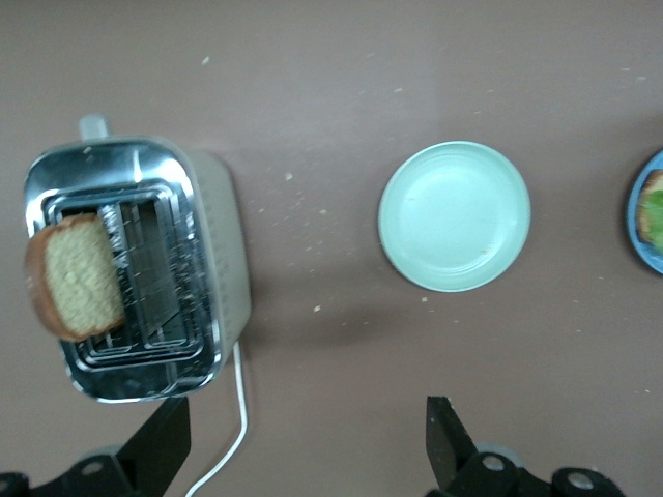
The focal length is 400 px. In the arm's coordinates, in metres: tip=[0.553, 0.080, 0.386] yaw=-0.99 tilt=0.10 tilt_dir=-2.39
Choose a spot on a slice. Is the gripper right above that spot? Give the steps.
Slice: pixel (69, 269)
Where the gripper would land: (322, 246)
Error right in the image ≈ -0.210 m
Error up in the image ≈ 0.021 m, ignoring height (the point only appears below the landing spot because of the viewpoint)
Image right, in the arm's axes = (cos(yaw), sin(yaw)) = (cos(-0.99), sin(-0.99)) = (0.549, -0.836)
Image up, in the arm's axes = (-sin(yaw), cos(yaw)) = (0.836, 0.549)
Move = error right * image right + error up * image up = -0.210 * (0.549, -0.836) + 0.021 * (0.836, 0.549) = (-0.098, 0.187) m
Target = tip + move = (0.553, 0.080) + (-0.098, 0.187) = (0.455, 0.267) m
Length of the move = sqrt((-0.098)^2 + 0.187^2) = 0.211 m
Lined up (within 0.02 m)? 0.211 >= 0.02, so no
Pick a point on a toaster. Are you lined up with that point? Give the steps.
Toaster: pixel (162, 197)
Where the gripper would land: (322, 246)
Error right in the image ≈ -0.138 m
Error up in the image ≈ 0.078 m
Image right, in the arm's axes = (cos(yaw), sin(yaw)) = (cos(-0.99), sin(-0.99)) = (0.549, -0.836)
Image up, in the arm's axes = (-sin(yaw), cos(yaw)) = (0.836, 0.549)
Move = error right * image right + error up * image up = -0.138 * (0.549, -0.836) + 0.078 * (0.836, 0.549) = (-0.011, 0.158) m
Target = tip + move = (0.553, 0.080) + (-0.011, 0.158) = (0.542, 0.238) m
Length of the move = sqrt((-0.011)^2 + 0.158^2) = 0.158 m
Lined up (within 0.02 m)? 0.158 >= 0.02, so no
